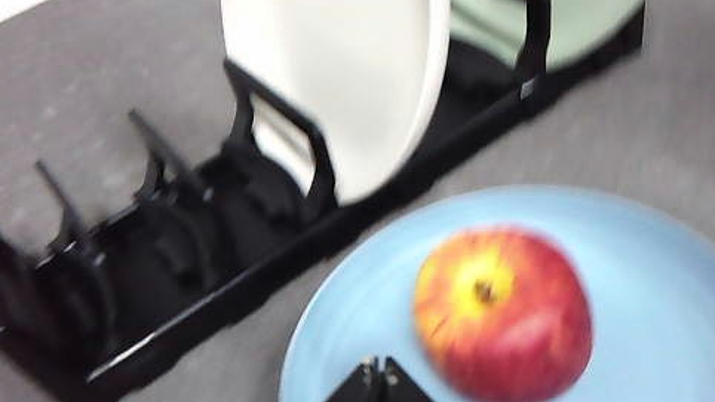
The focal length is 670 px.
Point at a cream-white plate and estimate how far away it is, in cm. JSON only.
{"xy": [333, 28], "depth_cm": 37.2}
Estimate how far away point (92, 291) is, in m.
0.358
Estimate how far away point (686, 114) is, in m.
0.380
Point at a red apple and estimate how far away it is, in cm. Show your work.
Pixel: (505, 318)
Edge pixels: (416, 327), (590, 305)
Size in pixels = sqrt((590 - 416)**2 + (327 - 305)**2) = 175 px
True size ~ 6.7 cm
Distance from the camera = focal length * true size / size in pixels = 670 * 6.7 / 175 = 25.7 cm
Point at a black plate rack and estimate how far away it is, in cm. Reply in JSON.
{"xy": [146, 290], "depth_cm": 35.5}
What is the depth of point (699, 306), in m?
0.285
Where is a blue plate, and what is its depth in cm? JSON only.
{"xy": [694, 379], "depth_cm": 27.1}
